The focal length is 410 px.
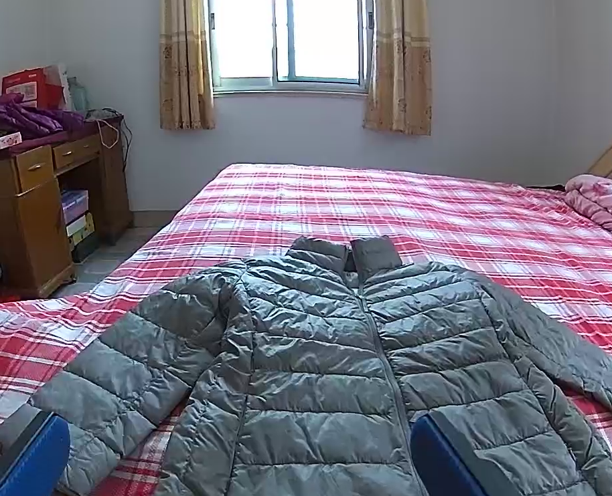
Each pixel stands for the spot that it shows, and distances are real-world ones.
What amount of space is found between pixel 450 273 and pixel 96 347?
0.579 m

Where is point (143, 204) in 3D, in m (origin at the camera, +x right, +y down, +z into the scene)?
(-1.064, -0.308, 2.587)

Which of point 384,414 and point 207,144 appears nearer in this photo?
point 384,414

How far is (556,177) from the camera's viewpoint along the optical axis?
8.184 feet

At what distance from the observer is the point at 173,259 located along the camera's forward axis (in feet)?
2.660

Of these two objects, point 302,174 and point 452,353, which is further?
point 302,174

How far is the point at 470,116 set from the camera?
2387 mm

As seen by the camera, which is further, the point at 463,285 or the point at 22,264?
the point at 22,264

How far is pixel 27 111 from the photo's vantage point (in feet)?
5.013

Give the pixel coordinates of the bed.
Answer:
(468, 209)

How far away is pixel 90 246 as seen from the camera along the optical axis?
216.2 centimetres

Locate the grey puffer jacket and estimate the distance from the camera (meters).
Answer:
(341,423), 0.391 meters

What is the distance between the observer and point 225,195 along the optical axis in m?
1.263

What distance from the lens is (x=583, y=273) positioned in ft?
2.782

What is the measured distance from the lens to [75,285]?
1.857 m

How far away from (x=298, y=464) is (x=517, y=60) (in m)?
2.754

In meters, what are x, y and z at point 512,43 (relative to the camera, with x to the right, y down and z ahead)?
(1.372, -1.330, 2.194)

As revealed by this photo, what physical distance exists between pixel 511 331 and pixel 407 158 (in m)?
2.108

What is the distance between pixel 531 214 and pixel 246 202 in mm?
955
